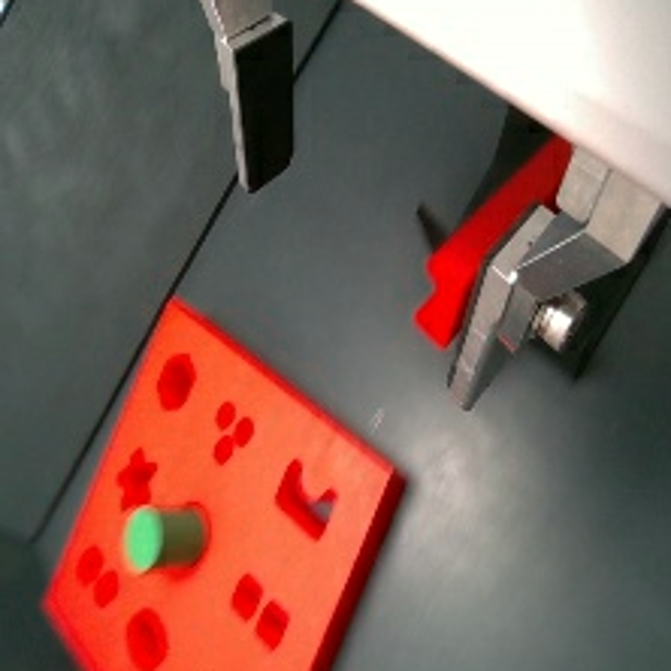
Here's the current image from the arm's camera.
Tell me the distance from the viewpoint to pixel (660, 457). No need to be exact. Tell me briefly. Answer: Relative to the camera, pixel (660, 457) sits at a depth of 0.30 meters.
i need the depth for pixel (152, 213)
No need to be exact. Tell me briefly. Answer: The depth of pixel (152, 213) is 0.46 meters.
Does pixel (122, 479) lie farther from the camera than pixel (445, 324)? True or false? Answer: true
